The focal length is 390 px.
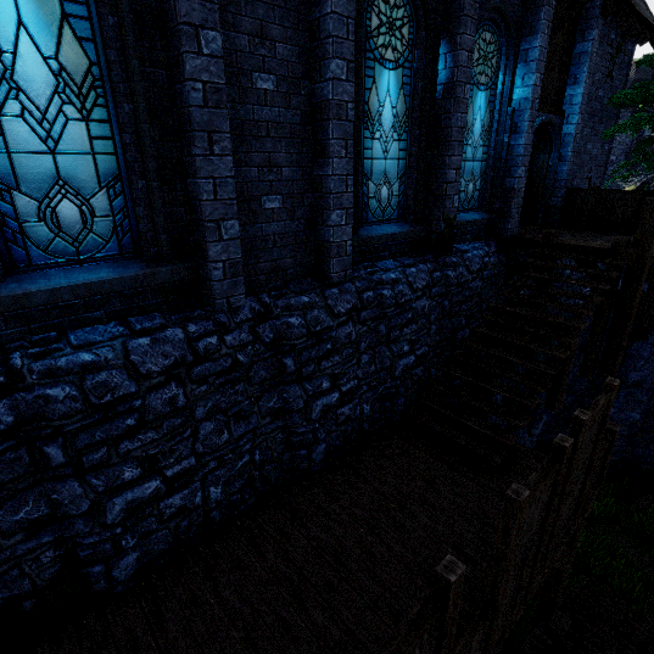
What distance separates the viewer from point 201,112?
425 cm

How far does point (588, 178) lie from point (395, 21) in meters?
10.9

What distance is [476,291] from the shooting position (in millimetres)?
9031

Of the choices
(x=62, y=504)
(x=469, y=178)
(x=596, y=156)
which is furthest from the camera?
(x=596, y=156)

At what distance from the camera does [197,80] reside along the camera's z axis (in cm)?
414

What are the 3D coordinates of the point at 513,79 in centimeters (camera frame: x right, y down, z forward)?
(426, -564, 875)

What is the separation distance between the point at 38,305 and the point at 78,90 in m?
2.19

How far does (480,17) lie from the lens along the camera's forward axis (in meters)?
7.26

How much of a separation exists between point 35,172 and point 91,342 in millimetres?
1791

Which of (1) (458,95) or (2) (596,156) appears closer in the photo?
(1) (458,95)

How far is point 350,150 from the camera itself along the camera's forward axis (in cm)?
573

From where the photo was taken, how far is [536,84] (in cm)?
864

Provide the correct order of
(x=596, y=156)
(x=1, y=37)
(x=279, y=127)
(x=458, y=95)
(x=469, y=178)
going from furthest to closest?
(x=596, y=156) → (x=469, y=178) → (x=458, y=95) → (x=279, y=127) → (x=1, y=37)

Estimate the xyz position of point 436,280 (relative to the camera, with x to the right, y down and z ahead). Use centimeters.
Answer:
(228, -96, 803)

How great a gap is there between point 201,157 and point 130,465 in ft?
11.8

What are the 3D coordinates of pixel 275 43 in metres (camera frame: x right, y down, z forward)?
(-0.66, -3.66, 5.00)

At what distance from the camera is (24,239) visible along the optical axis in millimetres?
3985

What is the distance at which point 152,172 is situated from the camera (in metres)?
4.39

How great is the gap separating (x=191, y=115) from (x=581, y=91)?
36.4 feet

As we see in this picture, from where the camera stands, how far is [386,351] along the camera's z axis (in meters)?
7.26

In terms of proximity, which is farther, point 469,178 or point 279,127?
point 469,178

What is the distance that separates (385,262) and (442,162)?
2.24 m

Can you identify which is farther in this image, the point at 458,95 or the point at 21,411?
the point at 458,95
